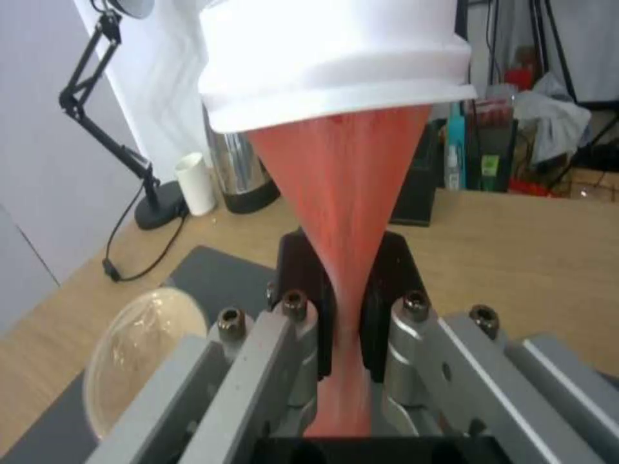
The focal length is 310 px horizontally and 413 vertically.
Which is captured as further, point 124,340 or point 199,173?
point 199,173

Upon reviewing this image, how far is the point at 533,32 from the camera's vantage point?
188.3 cm

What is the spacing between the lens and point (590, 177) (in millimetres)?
1555

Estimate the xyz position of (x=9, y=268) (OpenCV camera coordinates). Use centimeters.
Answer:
(-85.2, 7.4, 87.4)

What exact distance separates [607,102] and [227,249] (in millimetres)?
2671

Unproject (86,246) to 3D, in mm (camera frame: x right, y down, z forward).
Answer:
(-760, 33, 1046)

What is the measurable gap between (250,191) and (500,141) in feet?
2.57

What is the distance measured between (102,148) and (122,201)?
150mm

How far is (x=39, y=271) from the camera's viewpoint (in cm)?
94.4

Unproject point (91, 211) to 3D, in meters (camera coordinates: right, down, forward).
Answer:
(-0.736, -0.057, 1.037)

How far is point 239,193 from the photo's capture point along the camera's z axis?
67.9cm

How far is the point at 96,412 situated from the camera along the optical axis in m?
0.35

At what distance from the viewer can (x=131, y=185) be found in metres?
1.12

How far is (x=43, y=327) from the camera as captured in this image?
0.59 meters

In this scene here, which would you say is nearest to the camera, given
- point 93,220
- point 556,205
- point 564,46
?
point 556,205

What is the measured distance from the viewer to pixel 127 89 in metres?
0.98

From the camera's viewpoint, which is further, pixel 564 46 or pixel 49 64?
pixel 564 46

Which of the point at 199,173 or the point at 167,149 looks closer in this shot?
the point at 199,173

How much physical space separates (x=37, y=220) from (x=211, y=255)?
69.8cm

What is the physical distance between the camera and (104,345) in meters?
0.41

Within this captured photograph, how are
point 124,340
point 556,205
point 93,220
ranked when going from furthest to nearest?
1. point 93,220
2. point 556,205
3. point 124,340

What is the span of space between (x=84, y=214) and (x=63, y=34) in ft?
1.34

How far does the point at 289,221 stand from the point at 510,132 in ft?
2.50
